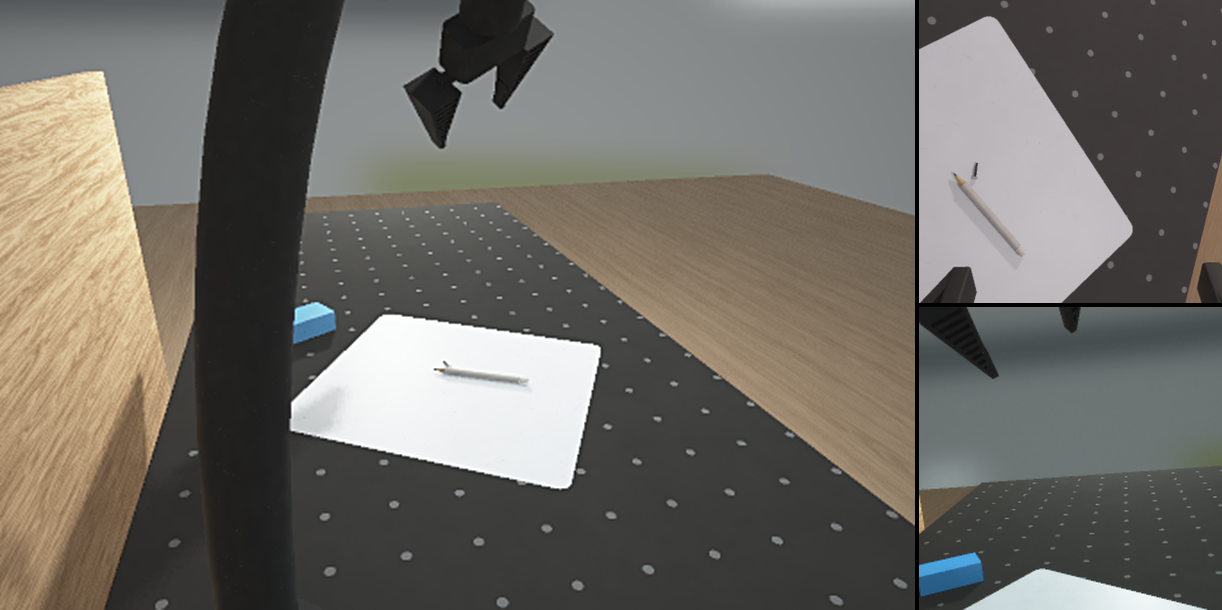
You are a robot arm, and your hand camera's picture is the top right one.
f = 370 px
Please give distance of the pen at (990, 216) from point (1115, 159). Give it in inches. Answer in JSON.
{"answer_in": 6.6}
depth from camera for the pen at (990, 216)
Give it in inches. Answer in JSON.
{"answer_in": 15.6}
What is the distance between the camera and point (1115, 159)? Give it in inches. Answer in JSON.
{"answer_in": 18.5}
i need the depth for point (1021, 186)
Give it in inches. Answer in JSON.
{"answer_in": 16.6}
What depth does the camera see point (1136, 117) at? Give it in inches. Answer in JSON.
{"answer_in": 19.1}
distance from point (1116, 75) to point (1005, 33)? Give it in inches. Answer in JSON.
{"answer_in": 5.9}
